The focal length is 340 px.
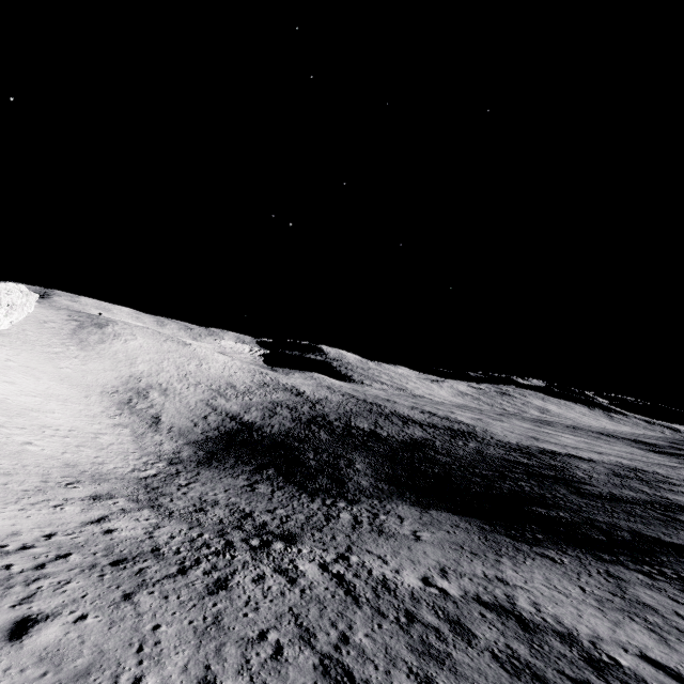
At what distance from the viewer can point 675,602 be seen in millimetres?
16438

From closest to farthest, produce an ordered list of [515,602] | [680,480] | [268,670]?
[268,670] → [515,602] → [680,480]

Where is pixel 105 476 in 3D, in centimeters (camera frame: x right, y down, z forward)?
(-2189, 1240, 3162)

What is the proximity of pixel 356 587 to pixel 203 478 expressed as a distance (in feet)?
87.7

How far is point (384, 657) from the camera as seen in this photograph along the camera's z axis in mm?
10344

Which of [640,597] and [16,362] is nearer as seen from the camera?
[640,597]

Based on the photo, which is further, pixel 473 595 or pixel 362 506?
pixel 362 506

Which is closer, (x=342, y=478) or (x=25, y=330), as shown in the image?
(x=342, y=478)

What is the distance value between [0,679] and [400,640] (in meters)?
10.5

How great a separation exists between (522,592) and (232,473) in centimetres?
3151

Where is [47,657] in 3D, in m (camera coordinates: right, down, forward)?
(-7.15, 7.67, 8.30)

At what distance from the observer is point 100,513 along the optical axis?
21.2m

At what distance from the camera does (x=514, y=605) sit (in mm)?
14953

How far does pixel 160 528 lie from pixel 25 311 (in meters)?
62.8

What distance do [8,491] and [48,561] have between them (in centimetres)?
1190

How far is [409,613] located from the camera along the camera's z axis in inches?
525

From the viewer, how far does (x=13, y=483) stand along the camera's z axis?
75.0 ft

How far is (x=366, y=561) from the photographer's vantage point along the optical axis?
61.8ft

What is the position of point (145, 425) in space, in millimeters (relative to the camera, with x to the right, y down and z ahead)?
(-30123, 12887, 52531)

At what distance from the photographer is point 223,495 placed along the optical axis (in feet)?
103

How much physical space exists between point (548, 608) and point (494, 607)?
2587 millimetres

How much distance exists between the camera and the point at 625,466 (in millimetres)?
54719

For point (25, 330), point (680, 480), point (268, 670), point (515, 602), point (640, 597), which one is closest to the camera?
point (268, 670)
